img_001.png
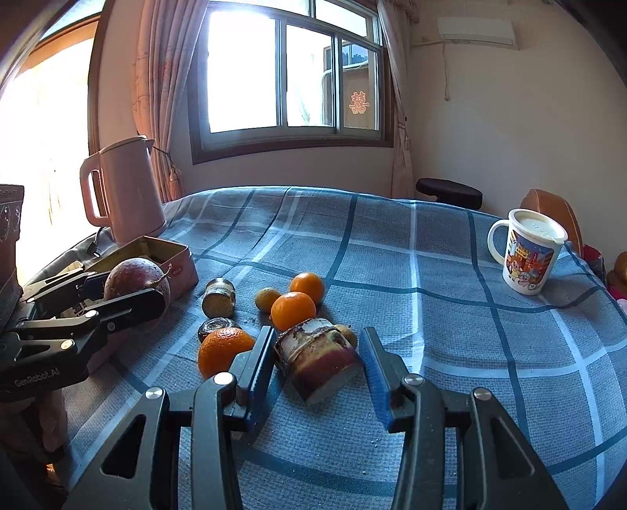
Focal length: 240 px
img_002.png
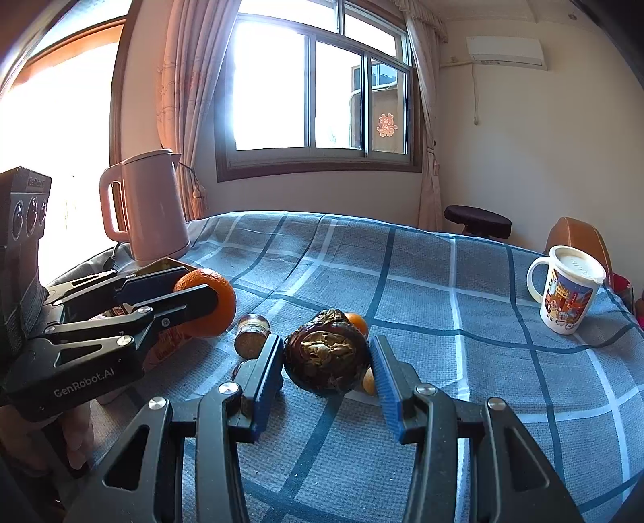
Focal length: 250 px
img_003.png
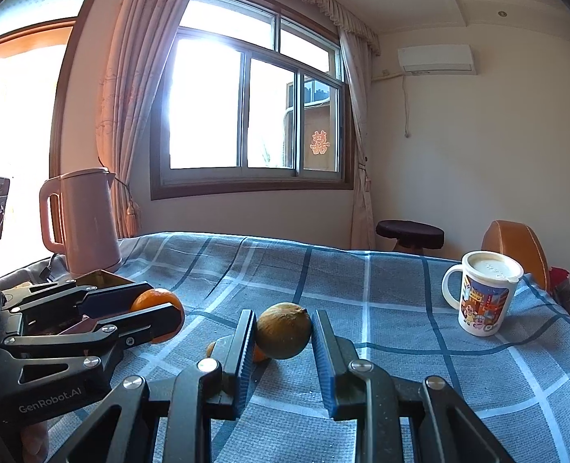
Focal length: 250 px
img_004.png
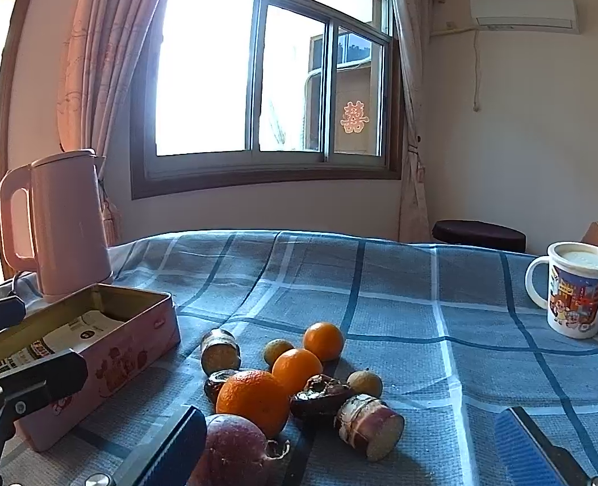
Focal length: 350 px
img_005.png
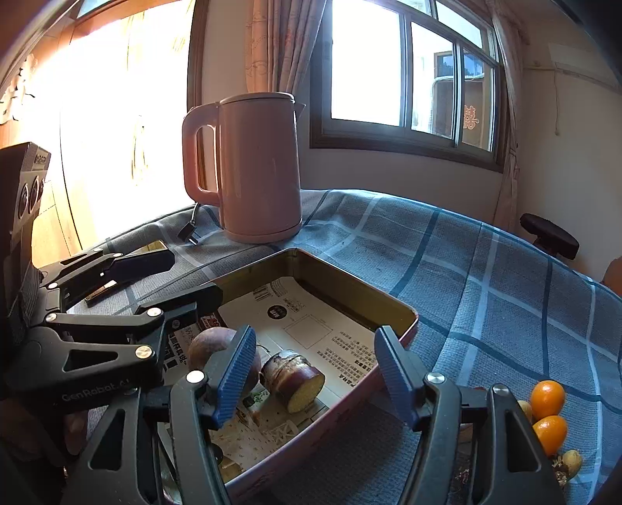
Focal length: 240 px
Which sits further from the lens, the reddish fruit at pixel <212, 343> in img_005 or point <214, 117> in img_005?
point <214, 117> in img_005
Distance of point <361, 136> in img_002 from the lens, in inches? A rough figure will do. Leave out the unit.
65
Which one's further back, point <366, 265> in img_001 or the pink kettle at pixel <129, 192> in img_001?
pink kettle at pixel <129, 192> in img_001
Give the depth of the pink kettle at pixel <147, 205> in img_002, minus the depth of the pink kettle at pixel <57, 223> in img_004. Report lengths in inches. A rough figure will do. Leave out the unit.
-3
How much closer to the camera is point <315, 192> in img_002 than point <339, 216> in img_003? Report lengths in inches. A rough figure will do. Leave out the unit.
32
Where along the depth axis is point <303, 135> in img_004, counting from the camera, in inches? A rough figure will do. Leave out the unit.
76
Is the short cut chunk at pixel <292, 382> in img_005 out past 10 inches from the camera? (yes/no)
No
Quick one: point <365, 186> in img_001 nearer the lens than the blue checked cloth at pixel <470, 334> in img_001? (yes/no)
No
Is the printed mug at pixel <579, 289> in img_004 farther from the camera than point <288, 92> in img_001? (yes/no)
No
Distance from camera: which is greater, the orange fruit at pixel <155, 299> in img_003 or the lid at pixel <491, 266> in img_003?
lid
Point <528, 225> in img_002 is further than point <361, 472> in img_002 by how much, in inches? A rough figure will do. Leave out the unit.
60
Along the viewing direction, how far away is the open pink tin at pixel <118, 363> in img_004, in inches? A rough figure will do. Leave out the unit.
10
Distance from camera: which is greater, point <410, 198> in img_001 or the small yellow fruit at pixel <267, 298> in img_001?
point <410, 198> in img_001
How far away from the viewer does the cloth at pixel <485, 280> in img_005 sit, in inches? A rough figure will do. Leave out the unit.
10
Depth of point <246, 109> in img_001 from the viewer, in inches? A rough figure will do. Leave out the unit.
46
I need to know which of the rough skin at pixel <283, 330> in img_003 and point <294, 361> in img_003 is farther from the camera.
point <294, 361> in img_003
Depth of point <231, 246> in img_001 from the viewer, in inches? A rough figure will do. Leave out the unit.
15
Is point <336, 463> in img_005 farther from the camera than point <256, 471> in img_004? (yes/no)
No
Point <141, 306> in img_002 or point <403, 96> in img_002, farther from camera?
point <403, 96> in img_002
